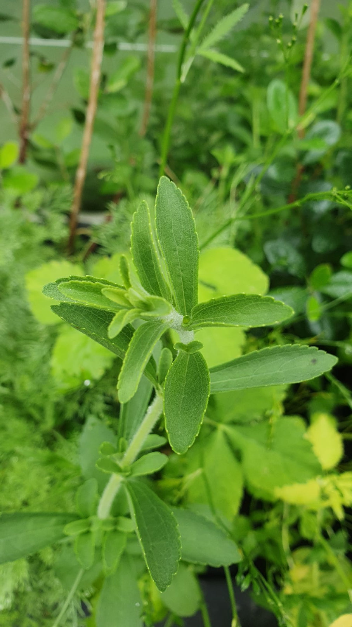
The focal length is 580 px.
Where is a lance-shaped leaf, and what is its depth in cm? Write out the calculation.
Position in the image: (178, 244)
Edge pixels: (164, 176), (189, 313)
Apparent size = sqrt((189 - 164)**2 + (313 - 176)**2) = 139 px
Real size ~ 3.8 cm
Depth = focal length * real size / apparent size = 580 * 3.8 / 139 = 15.9 cm
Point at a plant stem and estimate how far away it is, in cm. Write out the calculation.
Position in the image: (129, 456)
Edge pixels: (98, 517), (161, 395)
Apparent size = sqrt((161 - 98)**2 + (517 - 395)**2) = 137 px
Real size ~ 4.7 cm
Depth = focal length * real size / apparent size = 580 * 4.7 / 137 = 19.9 cm
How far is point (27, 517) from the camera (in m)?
0.224
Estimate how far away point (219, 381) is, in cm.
18.0
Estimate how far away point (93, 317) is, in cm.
16.8
